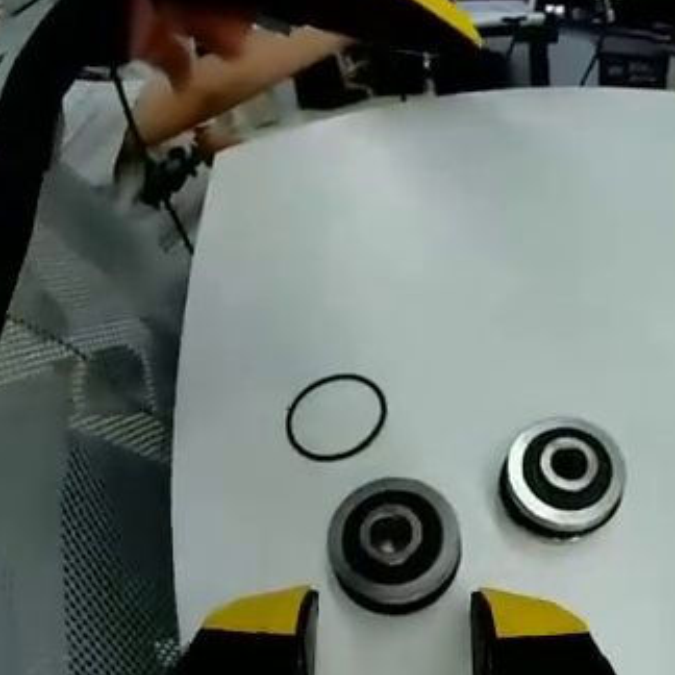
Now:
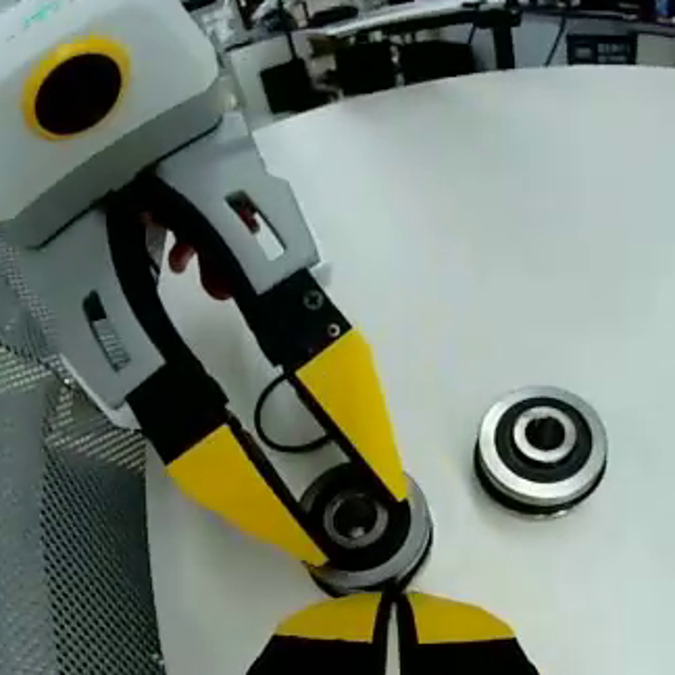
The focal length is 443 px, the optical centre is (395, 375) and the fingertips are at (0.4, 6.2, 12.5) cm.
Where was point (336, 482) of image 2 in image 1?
[374, 496]
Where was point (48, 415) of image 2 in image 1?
[74, 400]
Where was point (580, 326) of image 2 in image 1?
[604, 358]
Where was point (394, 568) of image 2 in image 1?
[425, 583]
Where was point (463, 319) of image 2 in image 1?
[492, 344]
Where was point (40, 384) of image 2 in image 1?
[65, 367]
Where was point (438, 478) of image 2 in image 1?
[465, 500]
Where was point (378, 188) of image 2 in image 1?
[412, 202]
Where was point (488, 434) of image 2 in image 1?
[516, 461]
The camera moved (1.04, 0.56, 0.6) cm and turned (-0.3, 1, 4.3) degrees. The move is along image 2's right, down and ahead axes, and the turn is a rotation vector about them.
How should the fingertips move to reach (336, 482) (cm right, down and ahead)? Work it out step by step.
Match in image 1: (374, 496)
Lens distortion: small
Without the rotation = (374, 496) rotated by (0.3, -1, -4.3) degrees = (375, 495)
Parallax in x = 375 − 336 = 39 px
Pixels from centre = 375 − 395 = -20 px
Depth = (focal length × move right − pixels from centre × move ahead) / parallax = (443 × 1.04 − (-20) × 0.6) / 39 = (460.72 − (-12)) / 39 = 472.72 / 39 = 12.1 cm
Right of the camera = (x − centre x) × depth / focal length = (336 − 395) × 12.1 / 443 = -1.6 cm
Down from the camera = (y − centre y) × depth / focal length = (482 − 375) × 12.1 / 443 = 2.9 cm
From the fingertips = (right, down, depth) − fingertips = (-1.6, 2.9, 12.1) − (0.4, 6.2, 12.5) = (-2.0, -3.3, -0.4) cm
Would closing now pinch that exact spot? no
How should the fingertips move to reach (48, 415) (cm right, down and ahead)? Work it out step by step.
Match in image 1: (74, 400)
Lens distortion: too large to triangulate
Depth by eye ≈ 17.8 cm
Right of the camera ≈ -18.1 cm
Down from the camera ≈ 2.1 cm
From the fingertips = (right, down, depth) − fingertips = (-18.1, 2.1, 17.8) − (0.4, 6.2, 12.5) = (-18.5, -4.1, 5.3) cm
Would closing now pinch that exact spot? no
